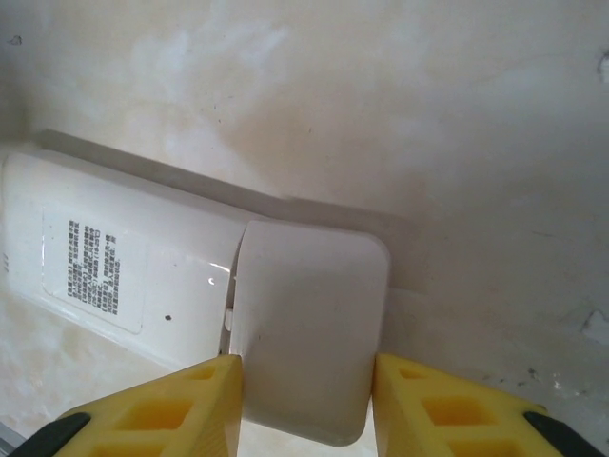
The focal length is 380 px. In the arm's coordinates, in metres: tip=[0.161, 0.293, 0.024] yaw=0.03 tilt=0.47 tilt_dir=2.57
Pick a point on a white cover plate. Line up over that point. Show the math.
White cover plate: pixel (310, 305)
Spot straight below the gripper: (307, 374)
Gap right in the image ≈ 0.002 m
Gap up in the image ≈ 0.019 m
Image right, in the arm's axes = (cos(yaw), sin(yaw)) = (cos(0.03), sin(0.03)) = (1.000, 0.030)
Image up, in the arm's axes = (-sin(yaw), cos(yaw)) = (-0.030, 1.000)
Move = gap right * image right + gap up * image up = 0.002 * (1.000, 0.030) + 0.019 * (-0.030, 1.000) = (0.001, 0.019) m
Goal = tip + move = (0.161, 0.293) + (0.001, 0.019) = (0.162, 0.312) m
Distance to move = sqrt(0.001^2 + 0.019^2) = 0.019 m
Already lined up (within 0.02 m)? 0.019 < 0.02, so yes
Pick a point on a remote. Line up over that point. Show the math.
Remote: pixel (143, 248)
Spot straight below the gripper: (307, 374)
Gap right in the image ≈ -0.048 m
Gap up in the image ≈ 0.028 m
Image right, in the arm's axes = (cos(yaw), sin(yaw)) = (cos(0.03), sin(0.03)) = (1.000, 0.030)
Image up, in the arm's axes = (-sin(yaw), cos(yaw)) = (-0.030, 1.000)
Move = gap right * image right + gap up * image up = -0.048 * (1.000, 0.030) + 0.028 * (-0.030, 1.000) = (-0.049, 0.027) m
Goal = tip + move = (0.161, 0.293) + (-0.049, 0.027) = (0.112, 0.320) m
Distance to move = sqrt((-0.049)^2 + 0.027^2) = 0.056 m
Already lined up (within 0.02 m)? 0.056 >= 0.02, so no
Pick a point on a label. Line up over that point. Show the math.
Label: pixel (90, 271)
Spot straight below the gripper: (307, 374)
Gap right in the image ≈ -0.070 m
Gap up in the image ≈ 0.019 m
Image right, in the arm's axes = (cos(yaw), sin(yaw)) = (cos(0.03), sin(0.03)) = (1.000, 0.030)
Image up, in the arm's axes = (-sin(yaw), cos(yaw)) = (-0.030, 1.000)
Move = gap right * image right + gap up * image up = -0.070 * (1.000, 0.030) + 0.019 * (-0.030, 1.000) = (-0.071, 0.017) m
Goal = tip + move = (0.161, 0.293) + (-0.071, 0.017) = (0.090, 0.310) m
Distance to move = sqrt((-0.071)^2 + 0.017^2) = 0.073 m
Already lined up (within 0.02 m)? 0.073 >= 0.02, so no
